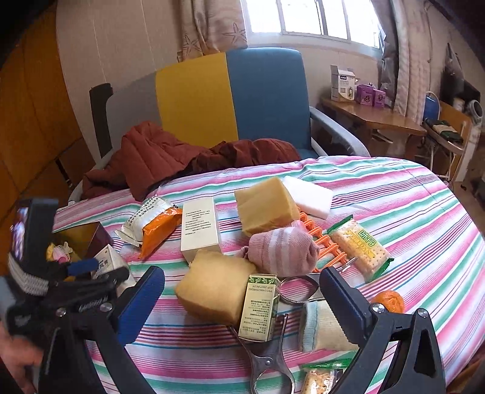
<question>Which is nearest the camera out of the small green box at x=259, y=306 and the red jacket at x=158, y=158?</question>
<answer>the small green box</answer>
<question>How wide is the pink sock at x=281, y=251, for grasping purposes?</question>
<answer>5.1 cm</answer>
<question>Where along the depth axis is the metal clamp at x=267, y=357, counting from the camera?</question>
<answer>14.1 cm</answer>
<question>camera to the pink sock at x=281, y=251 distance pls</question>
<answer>17.9 cm</answer>
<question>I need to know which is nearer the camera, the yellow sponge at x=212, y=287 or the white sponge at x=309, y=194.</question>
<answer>the yellow sponge</answer>
